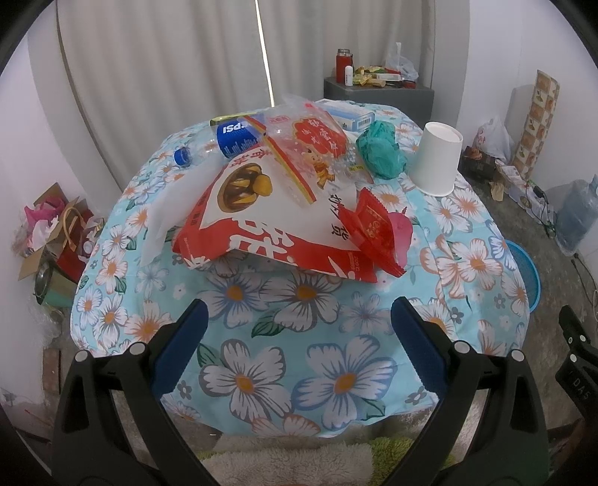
Q: I'm trying to tell which is farther from the camera, the point at (199,289) or the point at (302,426).
A: the point at (199,289)
Q: Check the photo: how much farther is the point at (428,118) than the point at (418,154)?
A: 79.1 centimeters
Q: Is the point at (372,166) nearer than 14 centimeters to the camera or not?
A: no
